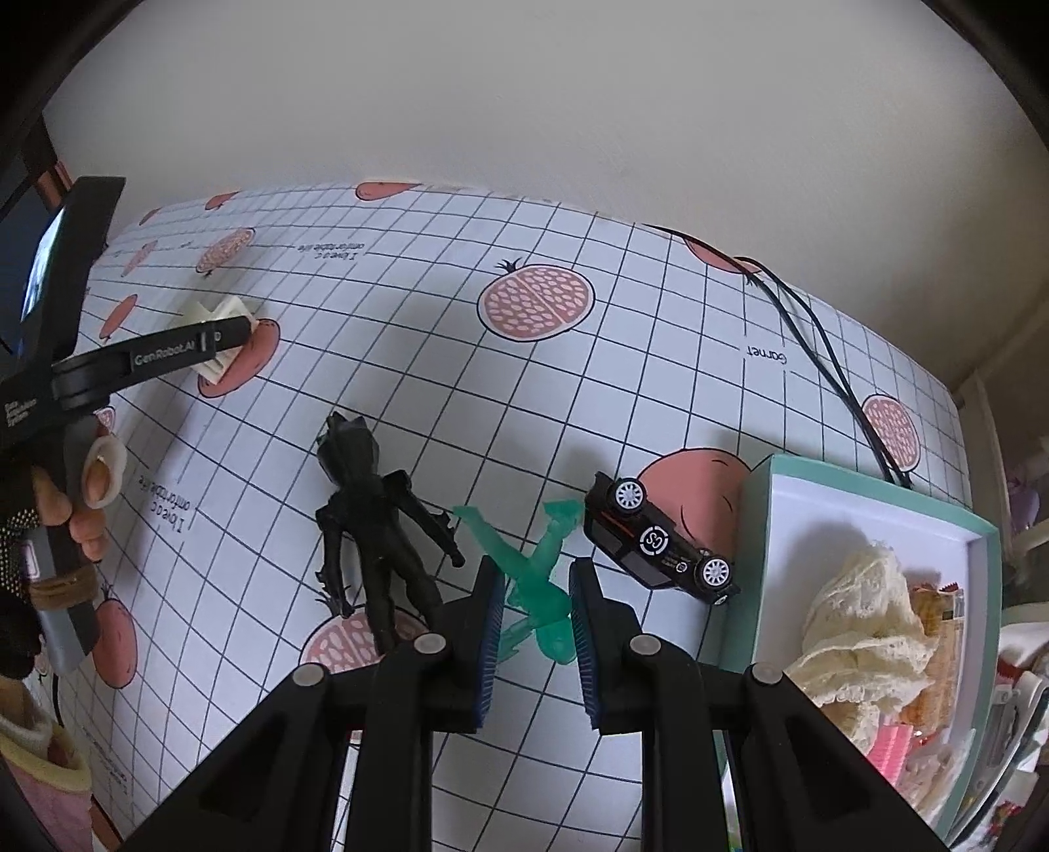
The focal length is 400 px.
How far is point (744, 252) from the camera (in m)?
0.301
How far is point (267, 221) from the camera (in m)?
0.277
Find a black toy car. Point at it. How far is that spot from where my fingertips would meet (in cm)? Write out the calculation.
Where the fingertips would meet: at (535, 574), depth ≈ 12.9 cm
Black toy car: at (624, 525), depth ≈ 14.3 cm
Forward = object depth - fingertip depth = 14.3 - 12.9 = 1.4 cm
Right of the fingertips ≈ 3.2 cm
Down from the fingertips ≈ -1.4 cm
Distance = √(forward² + right² + down²) = √(1.4² + 3.2² + (-1.4)²) = 3.8 cm
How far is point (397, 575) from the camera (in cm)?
16.1
